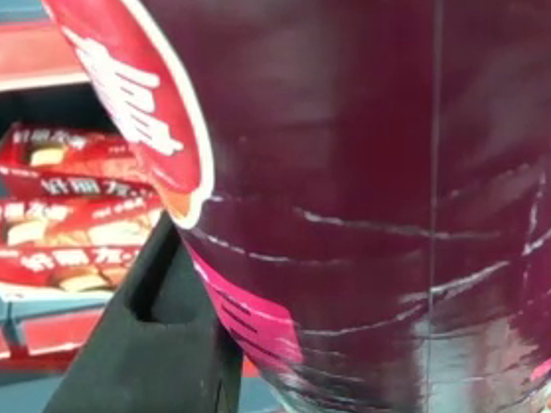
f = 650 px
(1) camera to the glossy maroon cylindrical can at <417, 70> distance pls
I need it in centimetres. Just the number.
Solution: 4.6
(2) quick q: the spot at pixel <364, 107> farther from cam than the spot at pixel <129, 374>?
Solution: No.
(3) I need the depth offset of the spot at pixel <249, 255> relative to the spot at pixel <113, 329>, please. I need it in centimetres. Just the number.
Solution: -2.1
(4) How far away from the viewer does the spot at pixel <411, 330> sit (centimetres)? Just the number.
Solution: 7.2
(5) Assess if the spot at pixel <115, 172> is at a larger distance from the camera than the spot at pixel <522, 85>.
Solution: Yes.
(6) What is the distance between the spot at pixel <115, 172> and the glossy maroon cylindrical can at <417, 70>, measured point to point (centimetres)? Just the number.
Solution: 65.9
